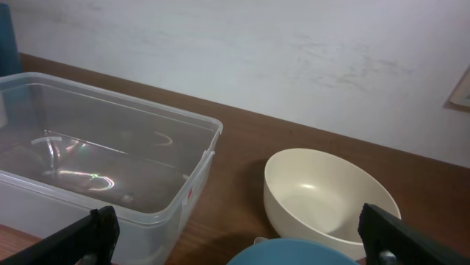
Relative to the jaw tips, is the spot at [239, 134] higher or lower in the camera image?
The spot at [239, 134] is higher in the camera image.
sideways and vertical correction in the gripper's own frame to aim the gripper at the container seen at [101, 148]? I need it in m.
Move the gripper 0.219 meters left and 0.117 meters down.
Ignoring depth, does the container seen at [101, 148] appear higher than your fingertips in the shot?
Yes.
